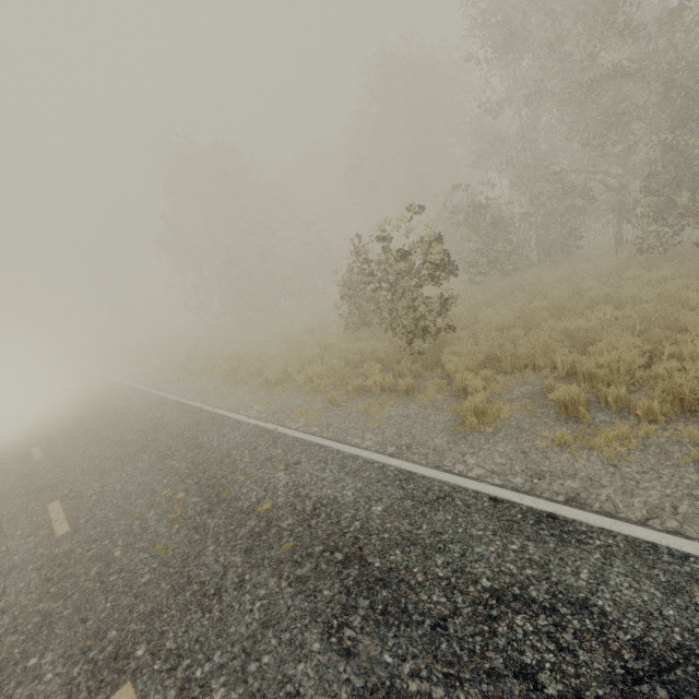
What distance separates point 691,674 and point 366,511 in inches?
112

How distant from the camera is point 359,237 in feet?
32.2

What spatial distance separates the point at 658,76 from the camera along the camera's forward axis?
11078 millimetres

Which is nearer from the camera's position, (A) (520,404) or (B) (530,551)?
(B) (530,551)

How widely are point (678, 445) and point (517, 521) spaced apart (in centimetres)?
249

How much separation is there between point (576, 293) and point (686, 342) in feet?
19.4

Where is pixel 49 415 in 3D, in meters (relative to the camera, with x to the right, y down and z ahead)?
(-11.45, 2.52, 13.34)

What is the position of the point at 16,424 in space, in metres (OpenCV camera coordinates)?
(-12.69, 2.85, 13.34)

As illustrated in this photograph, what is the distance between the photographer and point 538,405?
19.5ft

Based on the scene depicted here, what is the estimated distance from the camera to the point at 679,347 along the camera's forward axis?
20.8ft

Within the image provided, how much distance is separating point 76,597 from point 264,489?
235cm

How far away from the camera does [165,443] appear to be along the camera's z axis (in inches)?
309

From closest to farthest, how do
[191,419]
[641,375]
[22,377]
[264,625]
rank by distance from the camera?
[264,625] → [641,375] → [191,419] → [22,377]

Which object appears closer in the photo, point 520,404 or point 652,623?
point 652,623

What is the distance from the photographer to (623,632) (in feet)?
8.12

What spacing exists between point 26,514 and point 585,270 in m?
18.4

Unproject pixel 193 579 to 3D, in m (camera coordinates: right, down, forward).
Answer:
(-1.72, 2.54, 3.87)

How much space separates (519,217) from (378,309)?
1067 centimetres

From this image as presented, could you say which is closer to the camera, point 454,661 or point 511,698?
point 511,698

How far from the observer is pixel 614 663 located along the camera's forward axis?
7.62 feet

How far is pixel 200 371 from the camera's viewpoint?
48.5 ft

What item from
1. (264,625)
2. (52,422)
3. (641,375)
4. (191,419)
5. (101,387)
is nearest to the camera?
(264,625)
